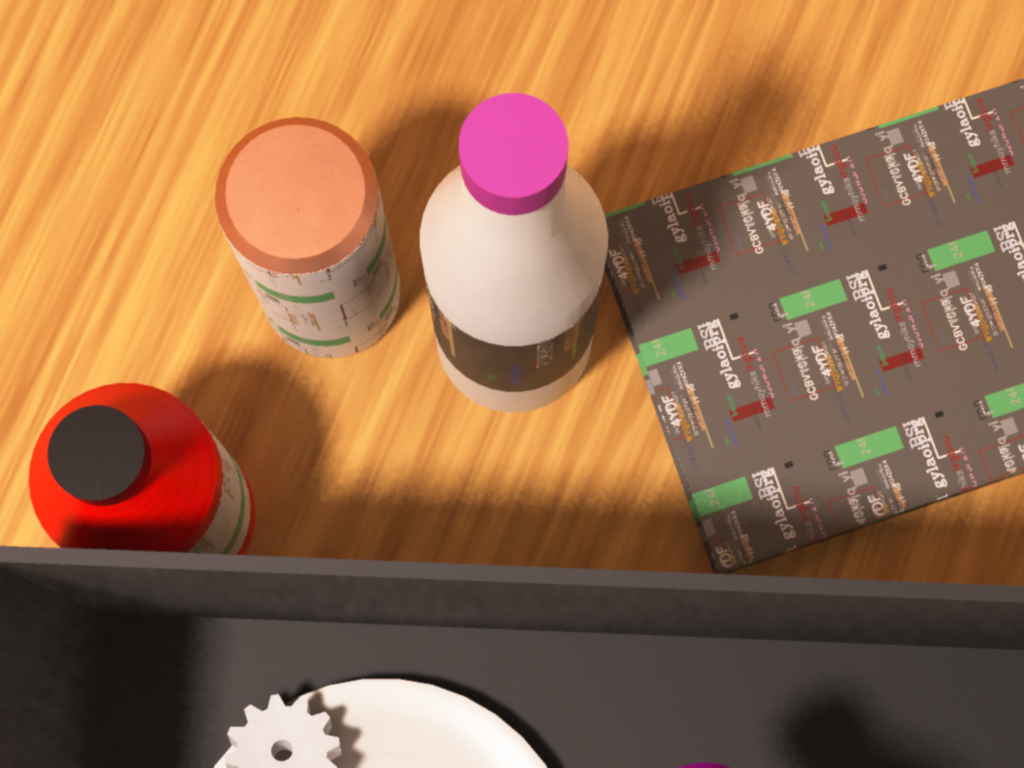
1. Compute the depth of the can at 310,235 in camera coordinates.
642 millimeters
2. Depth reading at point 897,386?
750 millimeters
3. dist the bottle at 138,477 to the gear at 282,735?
134 millimeters
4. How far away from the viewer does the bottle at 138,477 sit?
620 millimeters
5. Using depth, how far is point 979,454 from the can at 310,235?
270 millimeters
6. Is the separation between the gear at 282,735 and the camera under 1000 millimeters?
Yes
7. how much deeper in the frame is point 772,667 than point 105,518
107 millimeters
